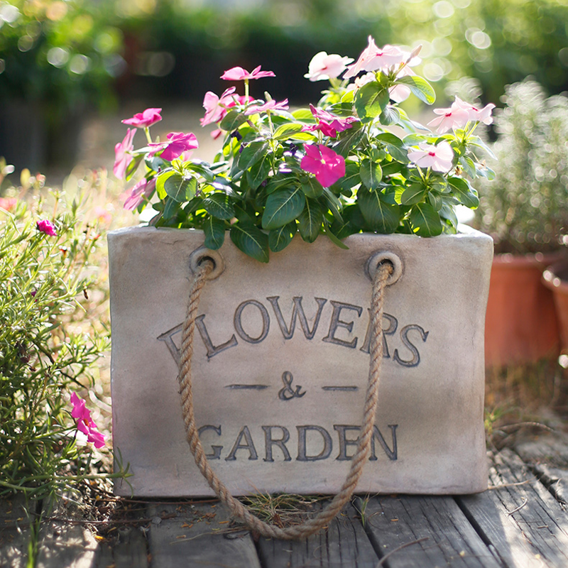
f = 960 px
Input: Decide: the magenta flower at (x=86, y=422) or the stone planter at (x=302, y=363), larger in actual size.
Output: the stone planter
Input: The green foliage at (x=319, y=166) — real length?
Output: 0.289 metres
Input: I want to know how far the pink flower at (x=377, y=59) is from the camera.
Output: 0.750 metres
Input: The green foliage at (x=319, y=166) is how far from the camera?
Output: 0.747 metres
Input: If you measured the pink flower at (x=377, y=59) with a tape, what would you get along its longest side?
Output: 0.050 metres
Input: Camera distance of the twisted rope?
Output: 0.741 metres
